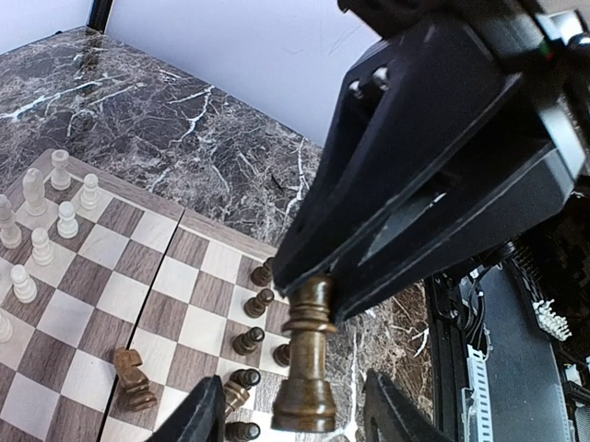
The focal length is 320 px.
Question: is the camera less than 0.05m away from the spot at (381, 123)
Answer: No

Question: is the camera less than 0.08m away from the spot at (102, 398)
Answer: No

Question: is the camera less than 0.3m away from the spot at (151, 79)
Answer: No

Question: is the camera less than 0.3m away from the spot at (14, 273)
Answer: Yes

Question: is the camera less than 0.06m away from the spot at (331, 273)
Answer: No

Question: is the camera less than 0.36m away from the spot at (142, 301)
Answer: Yes

